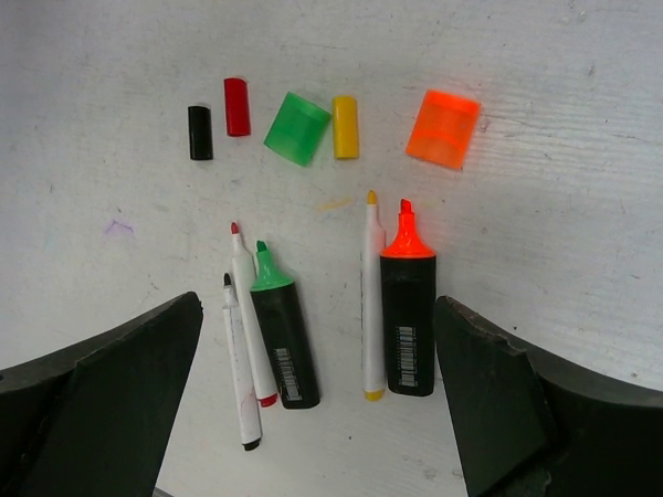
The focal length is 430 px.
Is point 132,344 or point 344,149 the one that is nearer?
point 132,344

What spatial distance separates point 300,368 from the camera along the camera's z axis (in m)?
0.242

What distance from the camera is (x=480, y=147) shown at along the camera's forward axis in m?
0.204

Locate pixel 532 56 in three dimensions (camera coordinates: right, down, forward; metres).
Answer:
(0.089, -0.085, 0.191)

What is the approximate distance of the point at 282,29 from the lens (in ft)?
0.763

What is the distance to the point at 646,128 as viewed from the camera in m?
0.179

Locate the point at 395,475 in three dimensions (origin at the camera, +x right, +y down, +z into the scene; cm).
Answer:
(3.6, 13.0, 24.2)

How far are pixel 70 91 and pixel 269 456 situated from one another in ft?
0.915

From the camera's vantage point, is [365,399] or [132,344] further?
[365,399]

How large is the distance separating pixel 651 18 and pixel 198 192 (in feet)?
0.780

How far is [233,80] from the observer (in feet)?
0.784

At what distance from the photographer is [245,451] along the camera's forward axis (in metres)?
0.269

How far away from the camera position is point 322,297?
0.804 feet

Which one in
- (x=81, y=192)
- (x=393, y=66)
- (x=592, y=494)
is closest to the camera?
(x=592, y=494)

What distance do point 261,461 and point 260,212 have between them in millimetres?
161

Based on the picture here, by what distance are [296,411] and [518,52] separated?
0.225 meters

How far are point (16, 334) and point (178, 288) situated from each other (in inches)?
7.17

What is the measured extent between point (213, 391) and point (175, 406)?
163 millimetres

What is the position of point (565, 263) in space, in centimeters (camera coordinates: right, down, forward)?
(10.7, 0.7, 19.6)

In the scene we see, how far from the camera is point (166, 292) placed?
0.287 metres

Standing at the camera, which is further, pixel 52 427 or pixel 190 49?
pixel 190 49

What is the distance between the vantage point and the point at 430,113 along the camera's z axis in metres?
0.200

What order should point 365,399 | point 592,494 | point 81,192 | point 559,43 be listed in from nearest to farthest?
point 592,494, point 559,43, point 365,399, point 81,192
